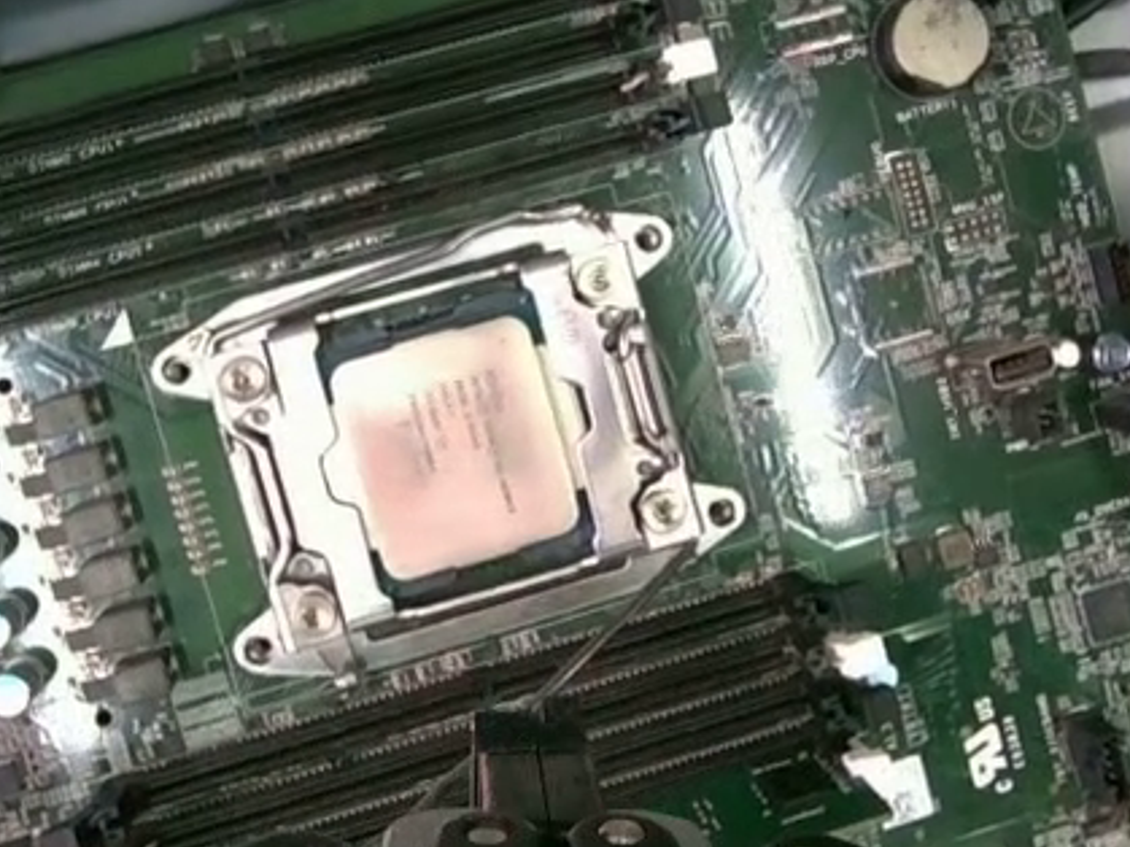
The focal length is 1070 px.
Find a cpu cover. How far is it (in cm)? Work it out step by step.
Pixel: (621, 387)
Edges: (241, 504), (661, 381)
Span in the image = sqrt((661 - 241)^2 + (504 - 381)^2) = 438 px
True span: about 8.3 cm
Distance = focal length * true span / span in the image = 1070 * 8.3 / 438 = 20.3 cm
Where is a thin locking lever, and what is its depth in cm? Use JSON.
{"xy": [578, 667], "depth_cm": 20.4}
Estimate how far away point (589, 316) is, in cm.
20.3
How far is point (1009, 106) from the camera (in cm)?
21.6
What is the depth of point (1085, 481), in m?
0.219
